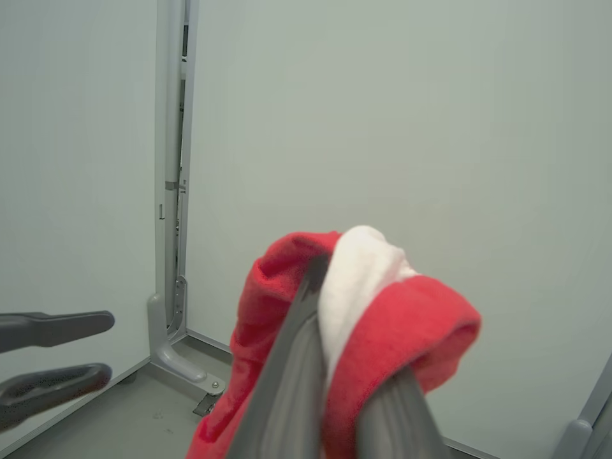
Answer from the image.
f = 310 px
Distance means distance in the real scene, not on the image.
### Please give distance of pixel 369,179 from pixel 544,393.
53.1 cm

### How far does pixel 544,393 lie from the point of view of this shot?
55.3 cm

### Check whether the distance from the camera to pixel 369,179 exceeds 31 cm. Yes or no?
yes

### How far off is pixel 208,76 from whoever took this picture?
70.7 cm

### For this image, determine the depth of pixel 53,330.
16.3 cm

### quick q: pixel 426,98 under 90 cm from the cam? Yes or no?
yes

